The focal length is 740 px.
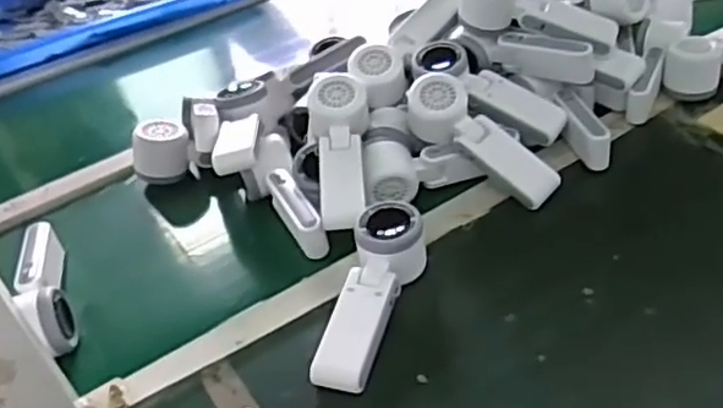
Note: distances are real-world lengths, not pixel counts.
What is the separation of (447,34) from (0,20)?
0.879 m

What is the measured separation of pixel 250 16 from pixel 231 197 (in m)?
0.452

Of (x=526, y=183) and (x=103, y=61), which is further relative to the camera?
(x=103, y=61)

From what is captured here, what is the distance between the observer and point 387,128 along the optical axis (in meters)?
0.753

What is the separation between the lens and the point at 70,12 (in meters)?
1.238

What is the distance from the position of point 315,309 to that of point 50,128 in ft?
2.319

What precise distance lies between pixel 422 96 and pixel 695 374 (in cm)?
35.2

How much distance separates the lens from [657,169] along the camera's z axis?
2.297 feet

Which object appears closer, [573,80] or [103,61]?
[573,80]

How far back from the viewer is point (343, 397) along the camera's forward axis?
0.564 m

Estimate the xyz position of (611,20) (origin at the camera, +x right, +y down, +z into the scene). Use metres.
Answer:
(0.281, -0.206, 0.809)

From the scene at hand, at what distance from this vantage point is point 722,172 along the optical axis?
0.690m

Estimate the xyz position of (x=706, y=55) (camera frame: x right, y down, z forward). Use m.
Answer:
(0.364, -0.156, 0.752)

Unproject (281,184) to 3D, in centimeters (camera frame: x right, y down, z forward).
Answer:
(-7.6, -1.9, 72.8)

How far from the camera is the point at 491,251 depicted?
656 millimetres

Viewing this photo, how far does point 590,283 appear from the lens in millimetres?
607

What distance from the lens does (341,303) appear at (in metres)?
0.594

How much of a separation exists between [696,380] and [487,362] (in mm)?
150

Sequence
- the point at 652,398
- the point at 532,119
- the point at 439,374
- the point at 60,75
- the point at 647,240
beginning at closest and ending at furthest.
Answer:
the point at 652,398 < the point at 439,374 < the point at 647,240 < the point at 532,119 < the point at 60,75

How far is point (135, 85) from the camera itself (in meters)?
1.180

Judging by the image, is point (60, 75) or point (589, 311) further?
point (60, 75)

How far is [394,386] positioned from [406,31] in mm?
396

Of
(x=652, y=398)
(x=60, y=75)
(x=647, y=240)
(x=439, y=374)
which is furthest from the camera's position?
(x=60, y=75)
